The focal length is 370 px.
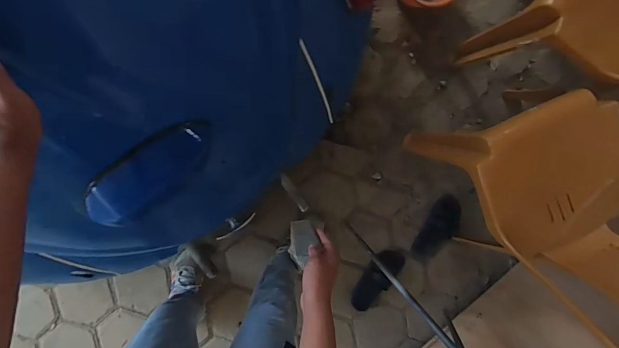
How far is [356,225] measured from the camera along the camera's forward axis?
1.333 m

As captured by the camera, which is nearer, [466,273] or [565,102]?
[565,102]

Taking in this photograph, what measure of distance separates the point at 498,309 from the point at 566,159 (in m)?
0.559

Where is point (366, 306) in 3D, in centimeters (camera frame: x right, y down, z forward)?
(21.6, 50.4, 139.1)

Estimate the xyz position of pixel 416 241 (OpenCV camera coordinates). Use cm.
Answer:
(39.2, 24.9, 135.0)

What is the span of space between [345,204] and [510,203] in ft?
1.666

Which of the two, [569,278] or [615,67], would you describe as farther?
[615,67]

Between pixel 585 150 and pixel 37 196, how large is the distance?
128.2cm

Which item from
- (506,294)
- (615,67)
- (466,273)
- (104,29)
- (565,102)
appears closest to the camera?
(104,29)

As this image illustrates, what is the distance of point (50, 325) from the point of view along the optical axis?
4.348 feet

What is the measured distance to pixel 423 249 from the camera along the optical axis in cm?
135.6

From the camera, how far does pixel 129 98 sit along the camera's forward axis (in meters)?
0.826

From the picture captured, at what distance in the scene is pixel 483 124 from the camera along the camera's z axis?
4.258ft

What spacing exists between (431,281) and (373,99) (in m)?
0.709

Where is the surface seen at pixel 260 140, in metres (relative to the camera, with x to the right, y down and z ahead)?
(-0.125, -0.086, 0.940)

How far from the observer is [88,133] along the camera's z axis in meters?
0.787

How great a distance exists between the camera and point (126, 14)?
30.08 inches

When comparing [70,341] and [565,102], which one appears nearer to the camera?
[565,102]

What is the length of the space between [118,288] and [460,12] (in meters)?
1.574

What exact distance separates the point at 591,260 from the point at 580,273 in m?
0.047

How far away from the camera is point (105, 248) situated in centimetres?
89.8

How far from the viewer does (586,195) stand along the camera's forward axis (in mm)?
993

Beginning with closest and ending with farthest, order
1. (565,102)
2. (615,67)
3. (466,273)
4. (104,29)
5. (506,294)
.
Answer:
(104,29) < (565,102) < (615,67) < (506,294) < (466,273)
